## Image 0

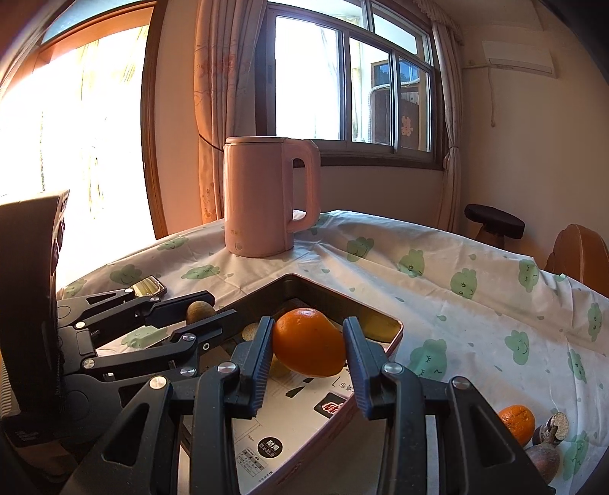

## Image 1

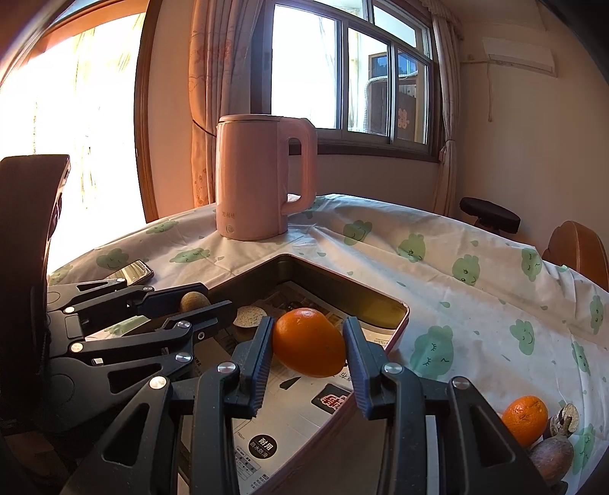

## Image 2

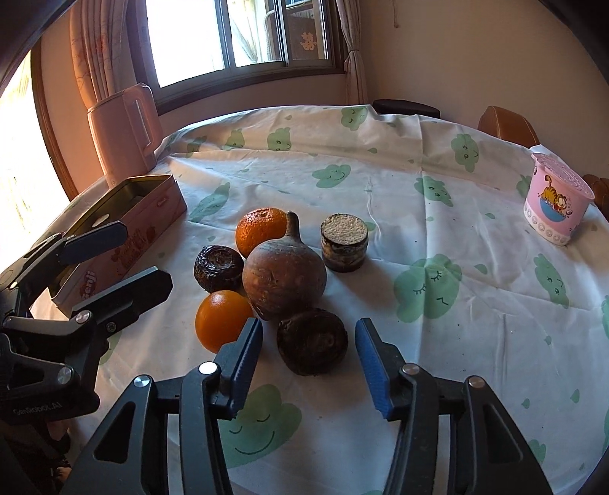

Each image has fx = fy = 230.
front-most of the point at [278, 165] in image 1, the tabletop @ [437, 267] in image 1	the tabletop @ [437, 267] in image 1
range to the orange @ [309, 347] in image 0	102 millimetres
